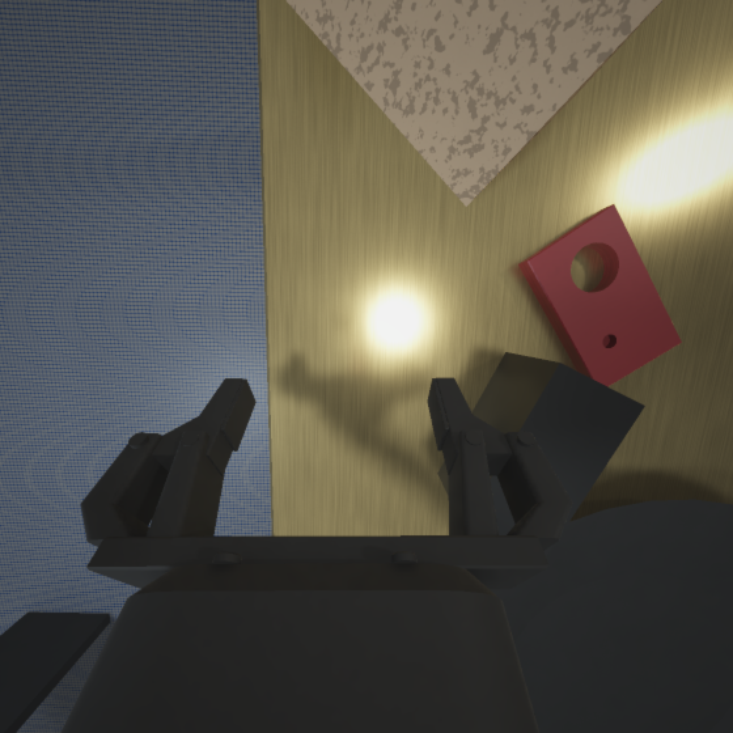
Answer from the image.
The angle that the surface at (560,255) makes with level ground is 0°.
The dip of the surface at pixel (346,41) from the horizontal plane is 36°.
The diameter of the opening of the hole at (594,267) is 0.9 inches.
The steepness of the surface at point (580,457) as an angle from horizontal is 0°.
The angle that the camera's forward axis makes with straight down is 9°.
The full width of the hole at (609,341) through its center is 0.3 inches.
